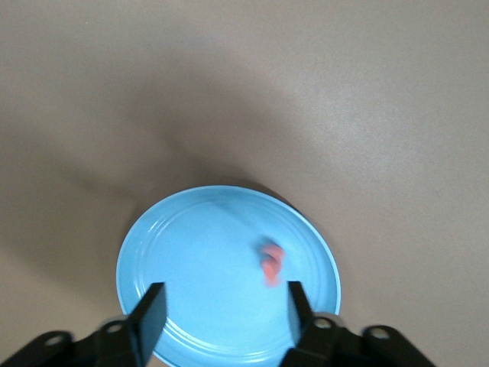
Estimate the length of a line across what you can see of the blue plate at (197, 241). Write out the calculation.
True size ≈ 19.3 cm
Opposite edges: (117, 276), (338, 276)
Apparent size = 338 - 117 = 221 px
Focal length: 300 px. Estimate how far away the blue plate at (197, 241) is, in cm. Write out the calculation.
Distance = focal length * true size / apparent size = 300 * 19.3 / 221 = 26.2 cm
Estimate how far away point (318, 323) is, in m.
0.11
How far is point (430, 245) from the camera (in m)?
0.25
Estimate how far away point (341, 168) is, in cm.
24.4
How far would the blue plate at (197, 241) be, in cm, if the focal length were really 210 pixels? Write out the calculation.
Distance = focal length * true size / apparent size = 210 * 19.3 / 221 = 18.3 cm
